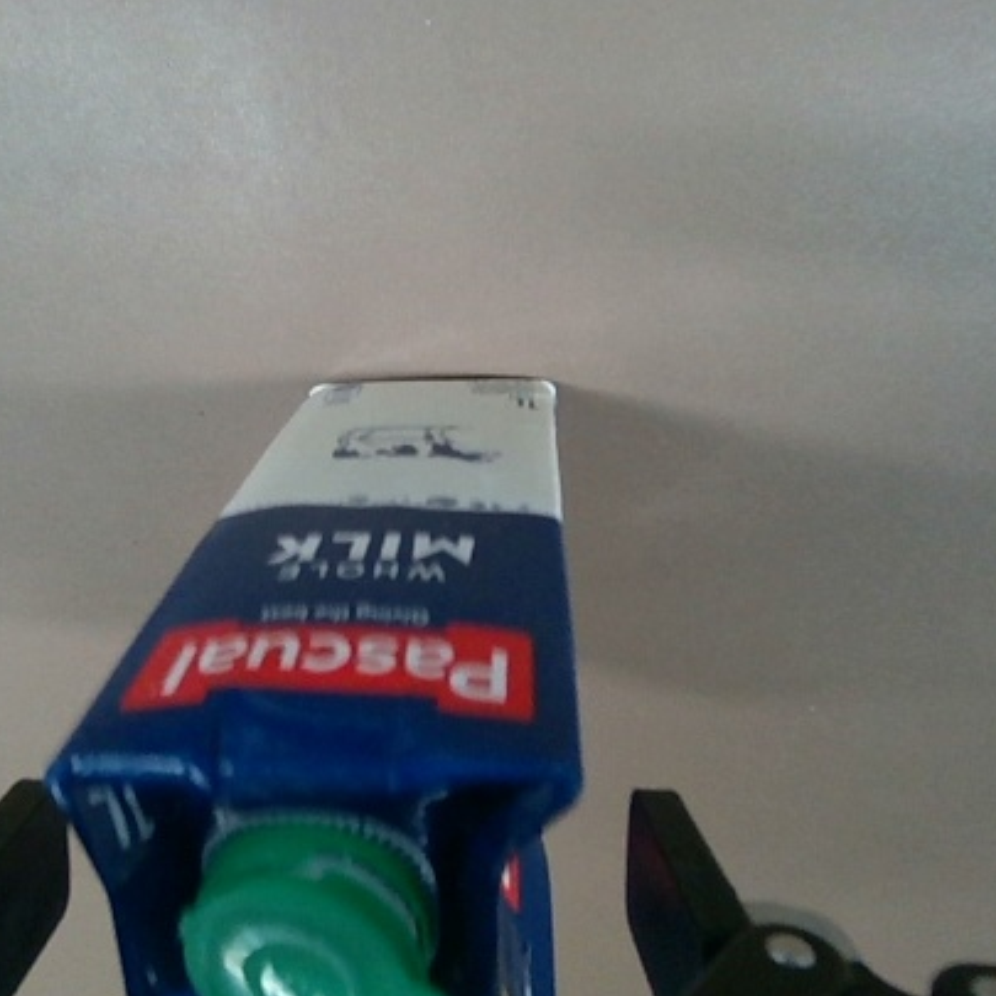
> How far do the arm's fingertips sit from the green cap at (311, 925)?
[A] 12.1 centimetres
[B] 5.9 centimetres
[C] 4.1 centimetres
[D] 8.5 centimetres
B
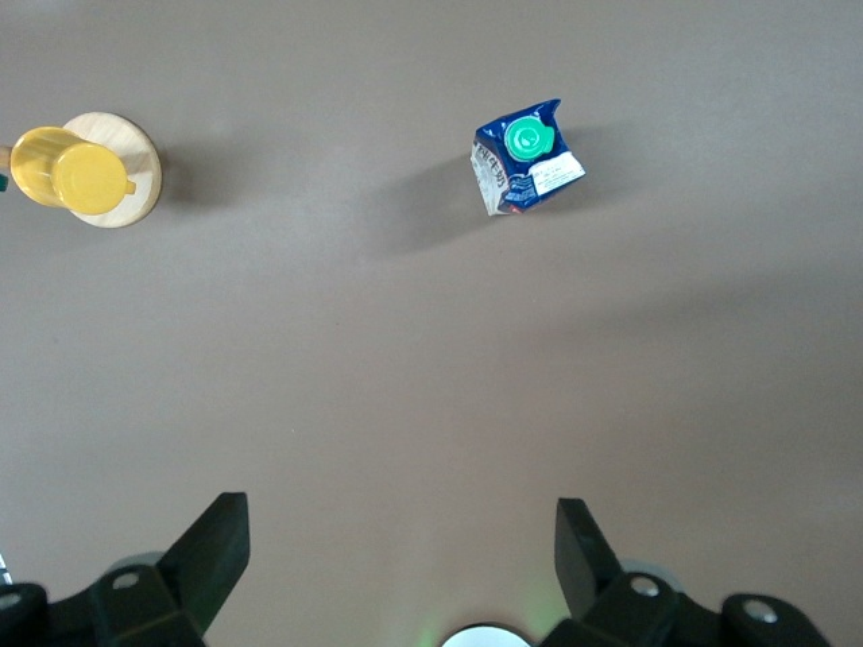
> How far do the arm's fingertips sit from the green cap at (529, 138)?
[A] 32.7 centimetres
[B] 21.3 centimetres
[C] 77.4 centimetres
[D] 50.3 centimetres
A
